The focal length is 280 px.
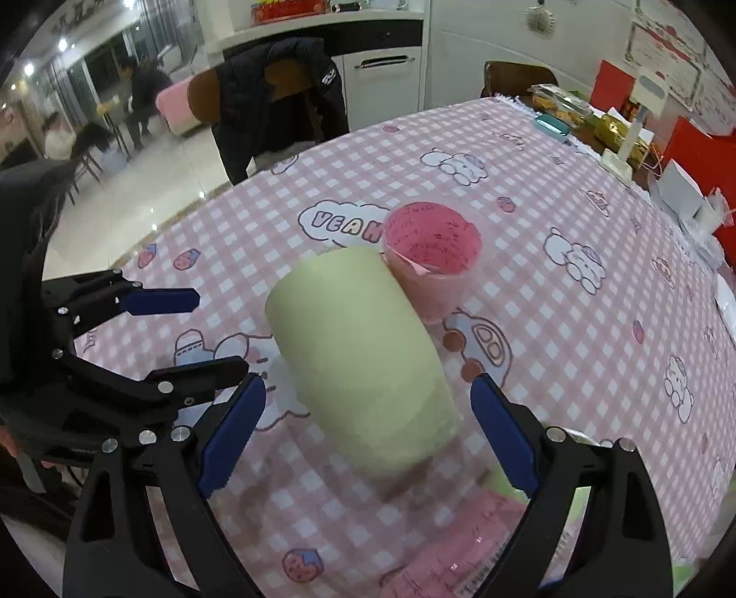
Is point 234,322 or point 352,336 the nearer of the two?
point 352,336

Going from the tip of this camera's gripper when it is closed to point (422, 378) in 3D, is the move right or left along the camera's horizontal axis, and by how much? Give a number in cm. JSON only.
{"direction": "right", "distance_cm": 2.3}

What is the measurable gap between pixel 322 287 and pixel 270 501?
144mm

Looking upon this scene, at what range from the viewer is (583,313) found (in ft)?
0.66

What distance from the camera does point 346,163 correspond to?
301mm

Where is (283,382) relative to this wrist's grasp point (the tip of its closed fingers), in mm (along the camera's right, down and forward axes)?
(-58, 21, 55)

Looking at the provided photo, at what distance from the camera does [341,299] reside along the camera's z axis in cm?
12.4

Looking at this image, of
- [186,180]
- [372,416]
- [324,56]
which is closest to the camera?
[372,416]

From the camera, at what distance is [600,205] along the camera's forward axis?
0.893ft

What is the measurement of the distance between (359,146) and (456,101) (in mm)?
1086

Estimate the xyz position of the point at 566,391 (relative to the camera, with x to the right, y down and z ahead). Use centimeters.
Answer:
(15.3, 7.1, 17.0)

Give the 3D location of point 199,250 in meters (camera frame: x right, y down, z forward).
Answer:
(-0.166, -0.048, 0.245)

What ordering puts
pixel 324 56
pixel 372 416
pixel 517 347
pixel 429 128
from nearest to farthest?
pixel 372 416 → pixel 517 347 → pixel 429 128 → pixel 324 56

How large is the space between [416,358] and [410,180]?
8.77 inches

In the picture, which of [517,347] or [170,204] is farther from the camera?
[170,204]

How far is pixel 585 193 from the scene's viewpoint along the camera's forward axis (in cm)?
28.4

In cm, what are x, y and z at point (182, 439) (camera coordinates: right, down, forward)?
(-5.5, 4.2, 6.5)

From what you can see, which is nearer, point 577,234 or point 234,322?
point 234,322

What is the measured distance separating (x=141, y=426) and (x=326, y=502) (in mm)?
121

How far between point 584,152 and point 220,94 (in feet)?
2.97

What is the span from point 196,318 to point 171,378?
0.408 ft

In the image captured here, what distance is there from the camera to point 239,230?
0.26 meters

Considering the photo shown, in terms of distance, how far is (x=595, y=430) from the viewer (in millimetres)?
151

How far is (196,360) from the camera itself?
19.1 cm

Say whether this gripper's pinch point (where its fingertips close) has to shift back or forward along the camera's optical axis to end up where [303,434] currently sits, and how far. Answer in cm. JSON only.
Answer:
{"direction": "forward", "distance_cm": 3.7}

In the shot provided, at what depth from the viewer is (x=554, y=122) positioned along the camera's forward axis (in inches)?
14.61

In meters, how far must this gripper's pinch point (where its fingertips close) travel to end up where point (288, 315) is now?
0.05
